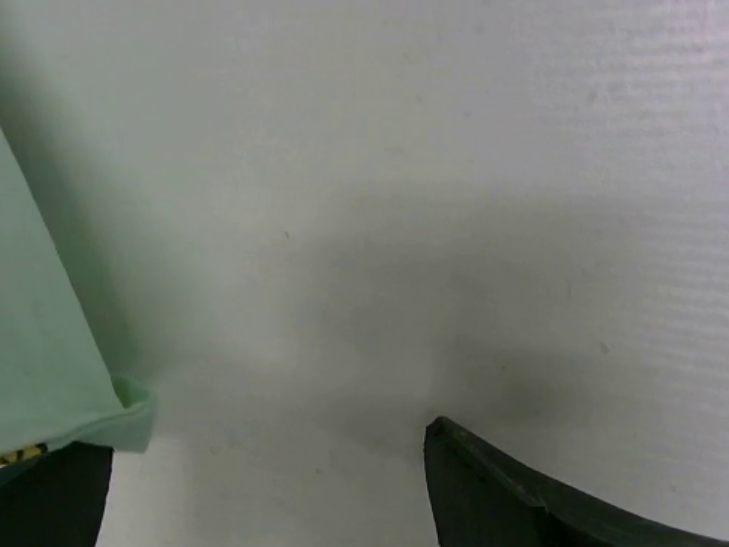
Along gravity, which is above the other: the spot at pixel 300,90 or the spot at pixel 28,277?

The spot at pixel 28,277

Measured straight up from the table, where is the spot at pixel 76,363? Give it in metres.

0.03 m

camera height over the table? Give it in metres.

0.14 m

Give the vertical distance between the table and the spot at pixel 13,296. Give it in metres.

0.03 m

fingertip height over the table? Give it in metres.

0.02 m

